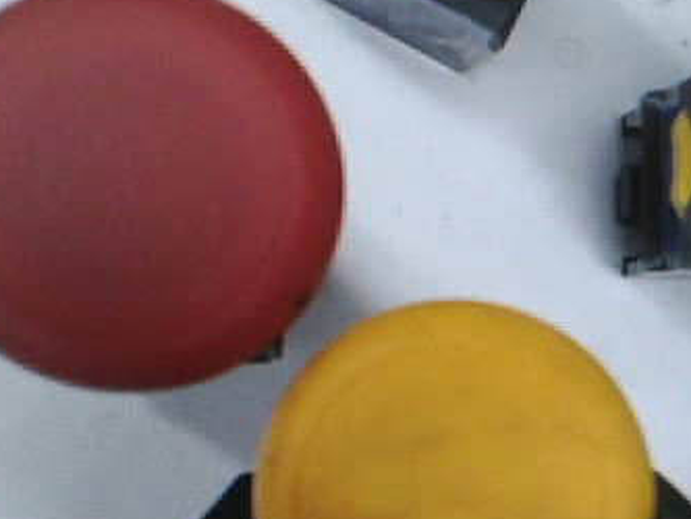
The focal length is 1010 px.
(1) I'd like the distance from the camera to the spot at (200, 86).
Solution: 0.095 metres
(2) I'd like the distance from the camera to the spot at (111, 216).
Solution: 0.093 metres
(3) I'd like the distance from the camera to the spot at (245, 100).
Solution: 0.095 metres
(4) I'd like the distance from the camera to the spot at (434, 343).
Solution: 0.099 metres
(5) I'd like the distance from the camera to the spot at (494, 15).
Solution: 0.146 metres
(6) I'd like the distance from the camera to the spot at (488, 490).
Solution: 0.094 metres
